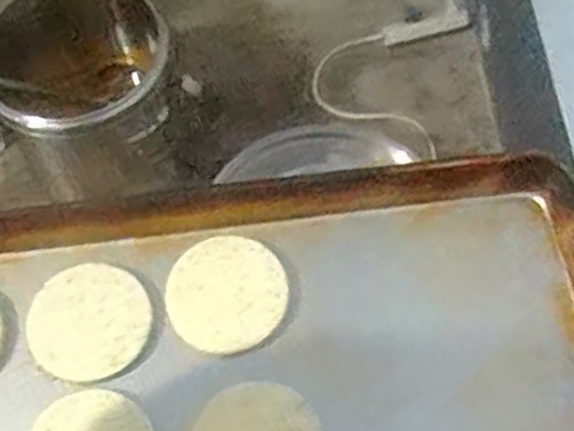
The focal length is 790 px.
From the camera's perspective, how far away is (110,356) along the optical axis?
63.1 centimetres

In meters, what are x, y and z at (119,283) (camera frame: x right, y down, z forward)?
(-0.138, 0.056, 0.648)

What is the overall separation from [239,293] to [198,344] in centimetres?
5.2

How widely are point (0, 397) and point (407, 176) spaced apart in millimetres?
374

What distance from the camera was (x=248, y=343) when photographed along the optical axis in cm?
62.4

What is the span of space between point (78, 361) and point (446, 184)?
33.4cm

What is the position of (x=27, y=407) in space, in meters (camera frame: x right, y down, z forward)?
(-0.203, 0.151, 0.616)

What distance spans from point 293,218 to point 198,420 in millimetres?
187

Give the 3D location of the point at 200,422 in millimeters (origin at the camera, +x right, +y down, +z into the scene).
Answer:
(-66, 158, 601)

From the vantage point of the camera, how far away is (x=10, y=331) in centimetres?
63.7

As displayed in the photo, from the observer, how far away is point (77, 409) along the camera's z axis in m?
0.616

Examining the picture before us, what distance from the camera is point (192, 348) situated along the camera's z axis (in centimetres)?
62.9

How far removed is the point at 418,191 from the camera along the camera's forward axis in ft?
2.184

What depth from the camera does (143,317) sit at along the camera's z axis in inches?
25.19

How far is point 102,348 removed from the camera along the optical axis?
0.632 m

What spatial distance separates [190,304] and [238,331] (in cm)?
4.7

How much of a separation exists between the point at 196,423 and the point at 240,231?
0.545 ft

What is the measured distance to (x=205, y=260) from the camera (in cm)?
65.9
